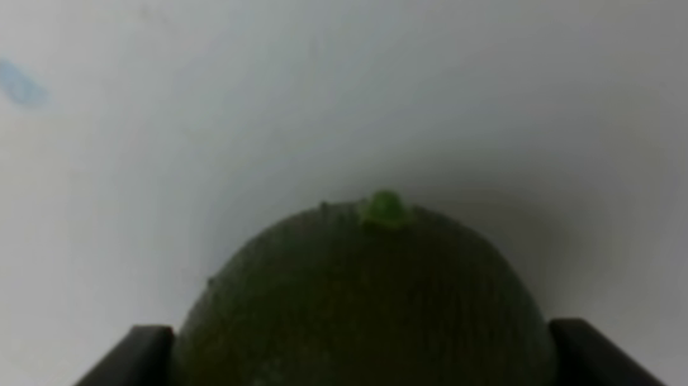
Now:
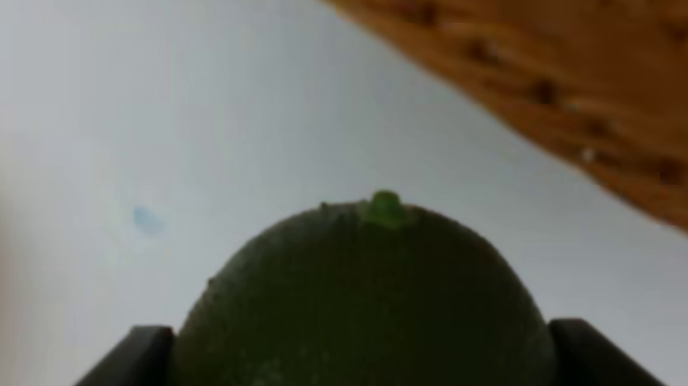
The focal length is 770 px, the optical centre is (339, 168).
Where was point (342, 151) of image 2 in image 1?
[366, 46]
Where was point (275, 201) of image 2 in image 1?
[258, 125]
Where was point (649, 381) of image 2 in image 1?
on the gripper
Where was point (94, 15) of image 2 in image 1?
out of view
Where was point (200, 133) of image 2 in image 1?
[138, 11]
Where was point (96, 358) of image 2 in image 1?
on the gripper
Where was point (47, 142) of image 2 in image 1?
out of view
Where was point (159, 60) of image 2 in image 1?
out of view
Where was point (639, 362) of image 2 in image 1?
on the gripper
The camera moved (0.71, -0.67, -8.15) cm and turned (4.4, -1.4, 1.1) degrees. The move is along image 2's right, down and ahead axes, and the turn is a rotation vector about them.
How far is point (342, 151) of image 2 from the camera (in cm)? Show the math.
Same point in image 1: (366, 46)
Lens distortion: small
Corrected for the turn = (366, 46) rotated by (-4.4, 1.4, -1.1) degrees = (383, 105)
Parallax in y = 105 - 151 = -46 px
Pixels from centre = 105 - 168 = -63 px
Depth = (focal length * move down - pixels from centre * move ahead) / parallax = (770 * (-0.67) - (-63) * (-8.15)) / (-46) = (-515.9 - 513.45) / (-46) = -1029.35 / (-46) = 22.4 cm
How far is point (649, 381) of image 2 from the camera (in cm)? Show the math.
Same point in image 1: it moves with the camera, so can't triangulate
Estimated depth ~ 10.7 cm
